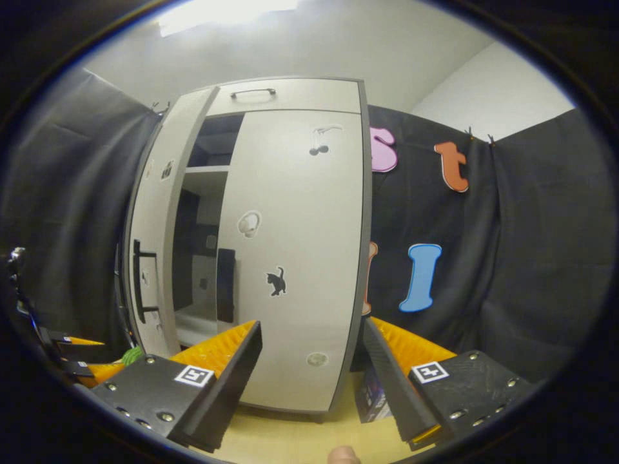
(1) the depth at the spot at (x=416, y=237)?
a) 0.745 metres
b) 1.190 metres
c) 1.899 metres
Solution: a
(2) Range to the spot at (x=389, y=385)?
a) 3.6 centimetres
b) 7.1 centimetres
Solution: b
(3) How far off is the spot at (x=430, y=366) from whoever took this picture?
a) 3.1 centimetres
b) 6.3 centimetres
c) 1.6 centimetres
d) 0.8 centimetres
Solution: b
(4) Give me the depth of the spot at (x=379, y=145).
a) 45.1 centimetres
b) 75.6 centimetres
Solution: b
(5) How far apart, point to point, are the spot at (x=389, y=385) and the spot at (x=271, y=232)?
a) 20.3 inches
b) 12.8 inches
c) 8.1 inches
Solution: b
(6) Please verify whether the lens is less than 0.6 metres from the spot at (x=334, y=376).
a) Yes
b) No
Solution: a
